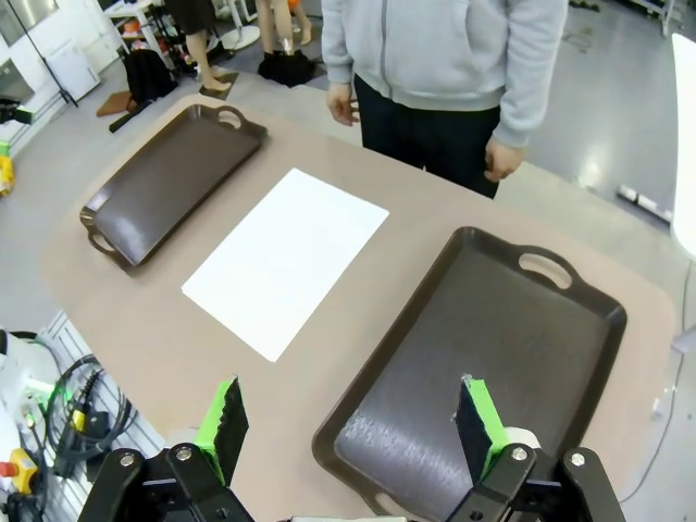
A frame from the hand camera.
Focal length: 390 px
Query: Camera distance of the surface at <603, 211>?
Result: around 155.7 centimetres
Query: Compute the depth of the surface at <219, 359> in camera coordinates.
Result: around 54.1 centimetres
Query: How much farther from the viewer is the surface at <654, 81> than the surface at <492, 487>?
Result: around 193.1 centimetres
